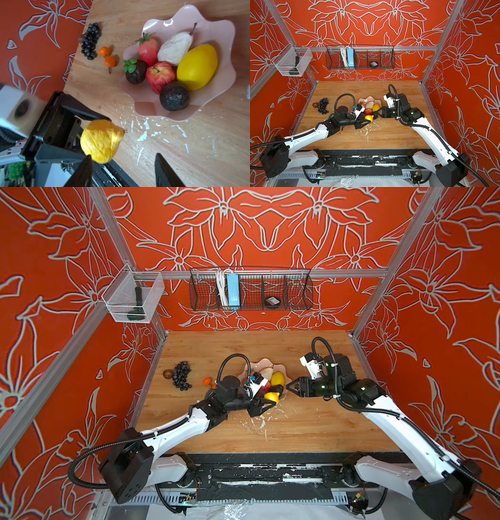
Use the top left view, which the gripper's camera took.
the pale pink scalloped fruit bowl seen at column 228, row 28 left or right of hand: right
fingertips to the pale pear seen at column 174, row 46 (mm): 112 to the right / 58 up / 205 forward
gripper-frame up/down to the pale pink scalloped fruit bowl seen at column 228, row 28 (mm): 90 up
